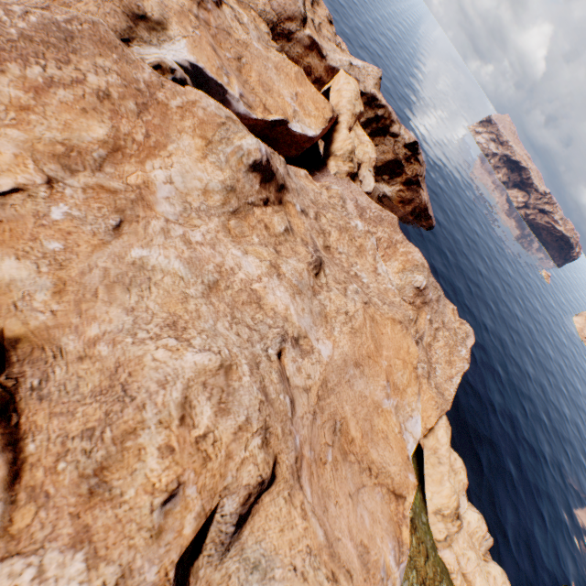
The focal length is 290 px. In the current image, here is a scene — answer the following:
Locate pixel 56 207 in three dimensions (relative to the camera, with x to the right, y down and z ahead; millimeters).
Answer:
(-10899, -3942, 13492)

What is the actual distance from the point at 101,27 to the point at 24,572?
24.9 metres

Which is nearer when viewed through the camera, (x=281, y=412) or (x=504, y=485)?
(x=281, y=412)

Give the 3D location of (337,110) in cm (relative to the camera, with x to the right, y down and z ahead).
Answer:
(646, -2655, 4259)

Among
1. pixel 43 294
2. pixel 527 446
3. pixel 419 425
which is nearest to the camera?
pixel 43 294

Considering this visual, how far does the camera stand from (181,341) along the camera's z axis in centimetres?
1278

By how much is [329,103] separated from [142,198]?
33.3 metres

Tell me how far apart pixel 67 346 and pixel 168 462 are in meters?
5.92

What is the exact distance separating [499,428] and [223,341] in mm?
61048

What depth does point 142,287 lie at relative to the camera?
14.1 m

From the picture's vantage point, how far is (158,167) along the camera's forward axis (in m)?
17.7

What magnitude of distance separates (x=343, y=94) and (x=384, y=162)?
1837 centimetres

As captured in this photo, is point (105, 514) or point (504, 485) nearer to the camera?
point (105, 514)

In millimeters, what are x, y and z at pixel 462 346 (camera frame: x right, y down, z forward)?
(23351, 7364, 40281)

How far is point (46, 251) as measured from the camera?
12641 millimetres

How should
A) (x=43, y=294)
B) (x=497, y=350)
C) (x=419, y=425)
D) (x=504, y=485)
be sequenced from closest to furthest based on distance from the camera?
1. (x=43, y=294)
2. (x=419, y=425)
3. (x=504, y=485)
4. (x=497, y=350)

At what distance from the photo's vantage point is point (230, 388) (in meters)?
12.8

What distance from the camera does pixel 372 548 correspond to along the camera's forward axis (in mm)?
15172

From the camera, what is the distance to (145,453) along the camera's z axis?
10.2 meters

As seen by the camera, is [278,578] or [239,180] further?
[239,180]

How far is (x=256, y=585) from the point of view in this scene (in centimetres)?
1205

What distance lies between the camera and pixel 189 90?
2052 cm

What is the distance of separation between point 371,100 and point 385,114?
3690 millimetres
